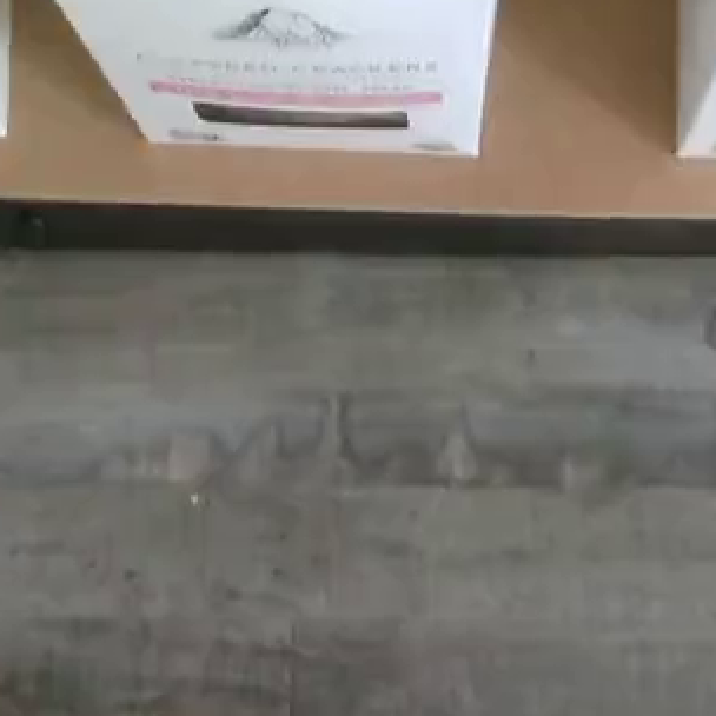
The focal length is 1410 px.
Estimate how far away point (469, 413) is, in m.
0.579
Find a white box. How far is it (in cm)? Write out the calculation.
Pixel: (309, 22)
Endpoints: (74, 24), (493, 24)
Size in the image = 493 − 74 = 419 px
Actual size ≈ 11.9 cm
Depth = focal length × actual size / size in the image = 1410 × 11.9 / 419 = 40.0 cm
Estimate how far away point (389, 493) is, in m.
0.575
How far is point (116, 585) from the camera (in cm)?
57.0
